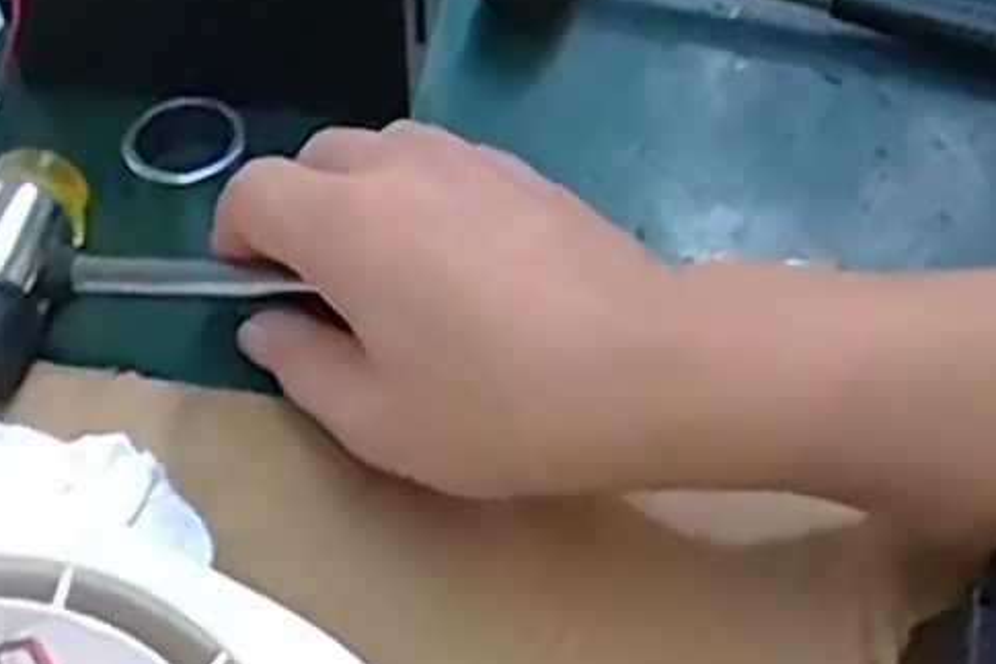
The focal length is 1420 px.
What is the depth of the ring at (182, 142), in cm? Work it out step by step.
Edges: (120, 145), (245, 144)
Physical size ≈ 4.0 cm
Size in the image = √((245 − 120)² + (145 − 144)²) = 125 px
Distance from the camera = focal length × physical size ÷ size in the image = 1420 × 4.0 ÷ 125 = 45.4 cm
